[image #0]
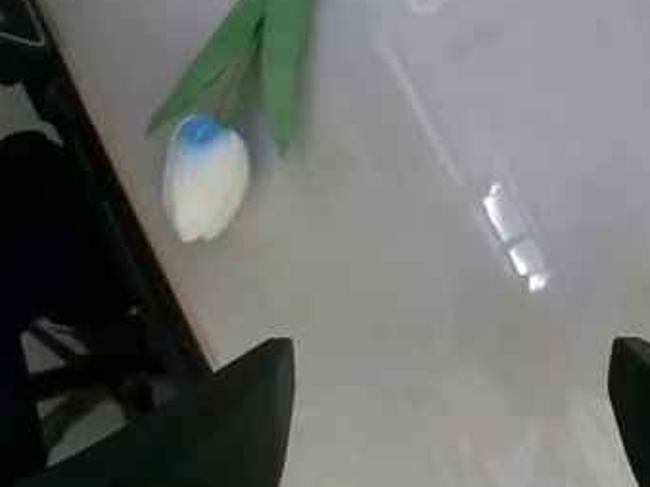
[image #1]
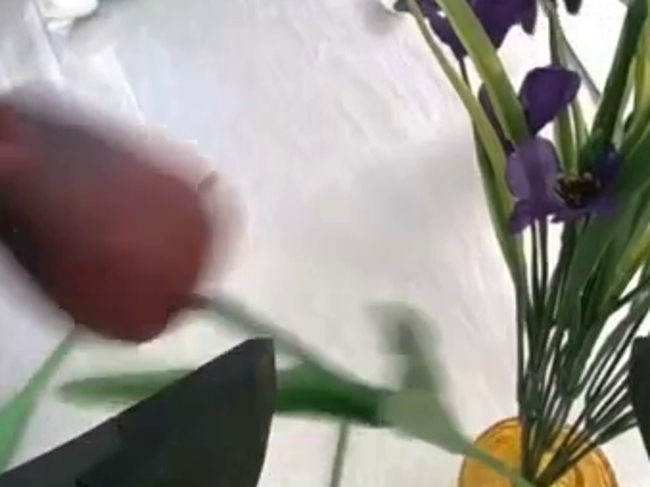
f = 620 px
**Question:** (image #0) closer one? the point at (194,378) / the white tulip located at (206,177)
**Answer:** white tulip located at (206,177)

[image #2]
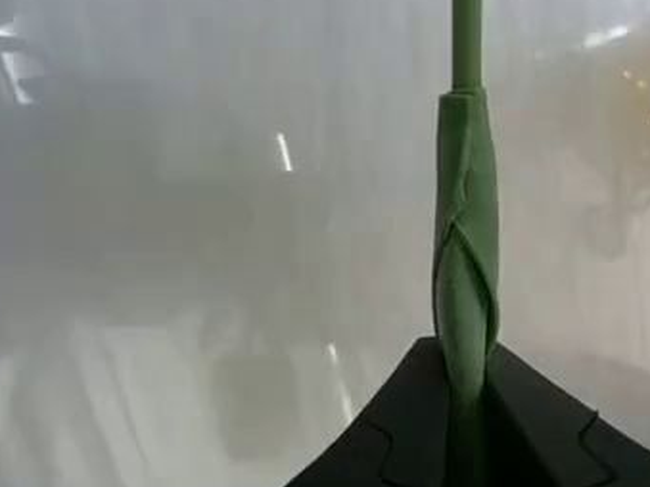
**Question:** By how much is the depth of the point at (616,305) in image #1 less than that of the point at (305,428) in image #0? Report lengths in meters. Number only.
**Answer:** 0.104

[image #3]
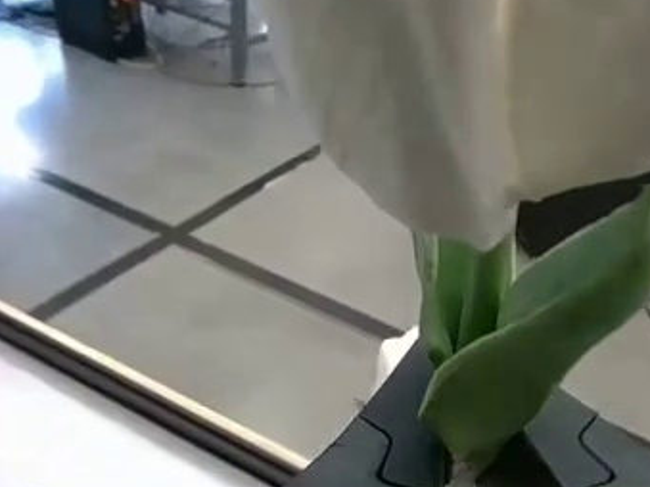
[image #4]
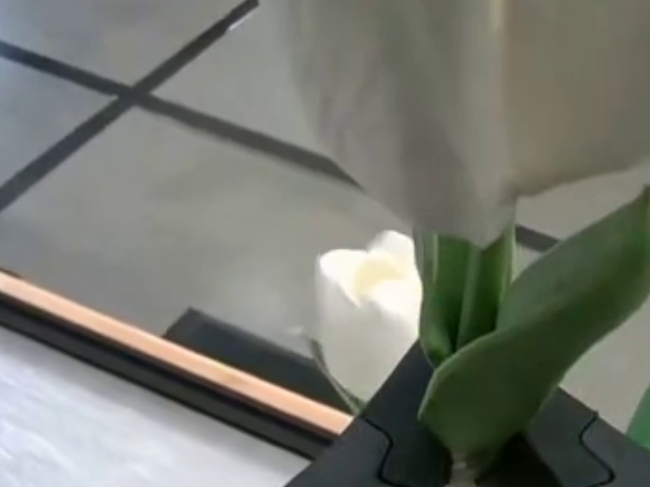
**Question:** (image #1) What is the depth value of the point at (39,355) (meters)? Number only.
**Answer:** 0.447

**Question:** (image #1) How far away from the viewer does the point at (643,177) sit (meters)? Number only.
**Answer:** 0.136

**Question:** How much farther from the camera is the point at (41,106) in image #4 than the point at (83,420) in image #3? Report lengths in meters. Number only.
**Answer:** 1.506

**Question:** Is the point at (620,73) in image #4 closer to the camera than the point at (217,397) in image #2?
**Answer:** Yes

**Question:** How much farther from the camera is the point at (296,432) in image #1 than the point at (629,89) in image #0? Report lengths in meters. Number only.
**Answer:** 0.163

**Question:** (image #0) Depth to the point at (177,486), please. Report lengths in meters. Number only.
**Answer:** 0.063

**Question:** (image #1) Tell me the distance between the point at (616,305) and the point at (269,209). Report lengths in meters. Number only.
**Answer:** 0.339

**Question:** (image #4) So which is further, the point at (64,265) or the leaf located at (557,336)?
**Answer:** point at (64,265)

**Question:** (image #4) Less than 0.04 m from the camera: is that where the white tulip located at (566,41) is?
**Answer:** No

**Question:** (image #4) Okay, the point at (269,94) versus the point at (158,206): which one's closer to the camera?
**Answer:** point at (158,206)

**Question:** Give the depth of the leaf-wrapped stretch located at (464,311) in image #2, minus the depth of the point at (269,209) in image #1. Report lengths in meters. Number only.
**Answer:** -0.397

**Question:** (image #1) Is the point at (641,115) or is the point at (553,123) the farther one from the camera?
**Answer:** point at (553,123)

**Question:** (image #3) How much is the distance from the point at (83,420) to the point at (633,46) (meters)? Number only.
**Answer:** 0.642

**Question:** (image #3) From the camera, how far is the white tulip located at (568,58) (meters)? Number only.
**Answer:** 0.067

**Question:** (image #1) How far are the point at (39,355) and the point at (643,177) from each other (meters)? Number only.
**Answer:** 0.418

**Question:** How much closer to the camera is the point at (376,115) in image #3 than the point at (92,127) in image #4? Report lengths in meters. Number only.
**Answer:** 1.980

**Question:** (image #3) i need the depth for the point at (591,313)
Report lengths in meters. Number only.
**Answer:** 0.071

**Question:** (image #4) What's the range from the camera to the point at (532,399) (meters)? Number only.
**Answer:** 0.074

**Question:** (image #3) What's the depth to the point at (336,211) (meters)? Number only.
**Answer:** 2.583

